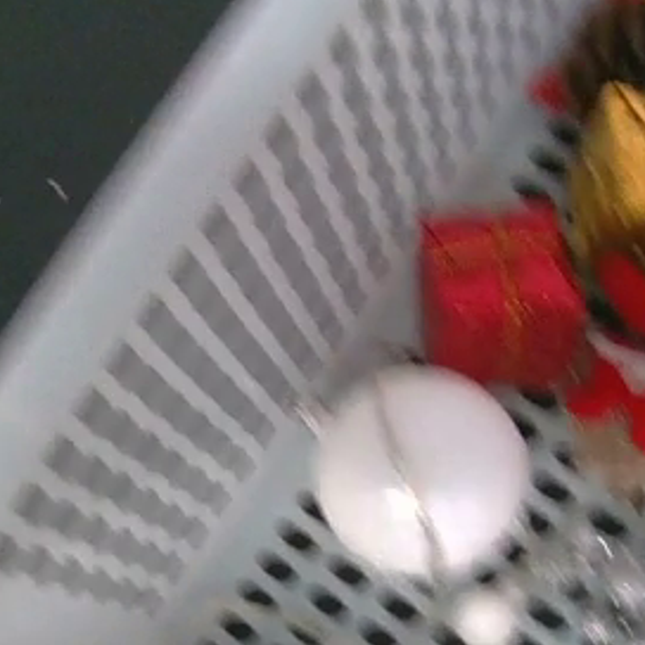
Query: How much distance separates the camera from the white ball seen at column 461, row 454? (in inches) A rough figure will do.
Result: 8 inches
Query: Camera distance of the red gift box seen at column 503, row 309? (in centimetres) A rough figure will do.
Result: 21 centimetres
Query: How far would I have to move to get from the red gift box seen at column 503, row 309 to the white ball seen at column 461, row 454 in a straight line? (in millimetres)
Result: 36 millimetres
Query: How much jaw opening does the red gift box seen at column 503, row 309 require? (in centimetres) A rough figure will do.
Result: 3 centimetres
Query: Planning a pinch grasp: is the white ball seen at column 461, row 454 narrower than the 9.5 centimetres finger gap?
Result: yes
